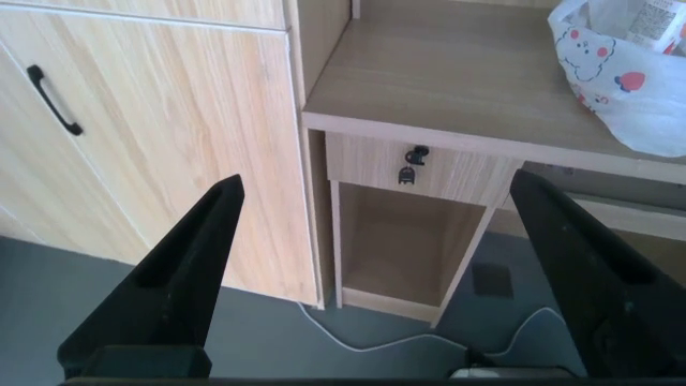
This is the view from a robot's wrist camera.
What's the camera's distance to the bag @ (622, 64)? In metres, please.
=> 0.423 metres
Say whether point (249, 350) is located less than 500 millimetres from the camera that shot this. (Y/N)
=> N
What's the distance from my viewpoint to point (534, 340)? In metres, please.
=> 0.969 metres
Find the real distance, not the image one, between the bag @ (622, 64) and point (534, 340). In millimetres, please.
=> 803 millimetres
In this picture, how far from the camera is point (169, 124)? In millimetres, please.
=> 581 millimetres
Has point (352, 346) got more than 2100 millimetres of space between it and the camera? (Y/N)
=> N
